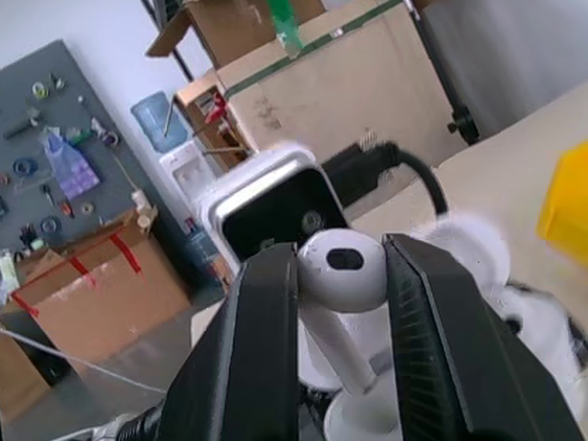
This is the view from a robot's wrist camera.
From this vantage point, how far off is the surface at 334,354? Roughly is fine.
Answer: The depth is 12 cm.
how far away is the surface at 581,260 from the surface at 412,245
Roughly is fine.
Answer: About 36 cm, straight-line.
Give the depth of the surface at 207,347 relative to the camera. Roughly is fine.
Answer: It's roughly 7 cm from the lens.
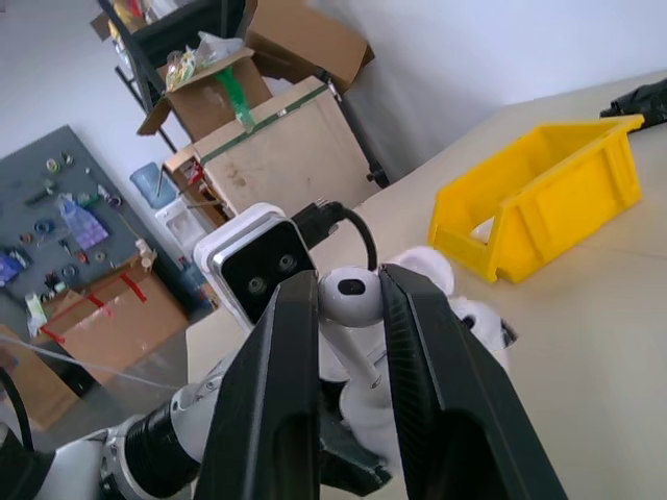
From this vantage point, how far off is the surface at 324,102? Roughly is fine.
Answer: The depth is 89 cm.
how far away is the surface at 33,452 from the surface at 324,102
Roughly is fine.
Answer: About 80 cm, straight-line.
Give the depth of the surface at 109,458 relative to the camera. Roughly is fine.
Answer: It's roughly 27 cm from the lens.
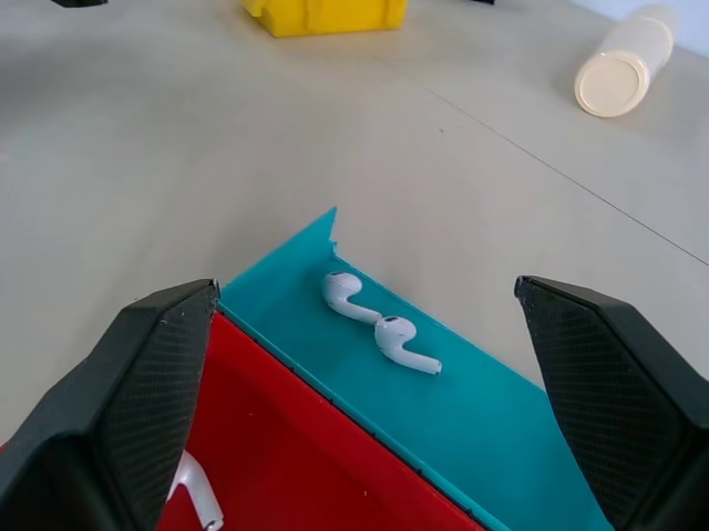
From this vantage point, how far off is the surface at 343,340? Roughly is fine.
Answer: The depth is 18 cm.
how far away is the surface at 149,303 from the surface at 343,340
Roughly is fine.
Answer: About 12 cm, straight-line.
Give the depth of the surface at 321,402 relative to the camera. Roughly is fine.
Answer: It's roughly 13 cm from the lens.
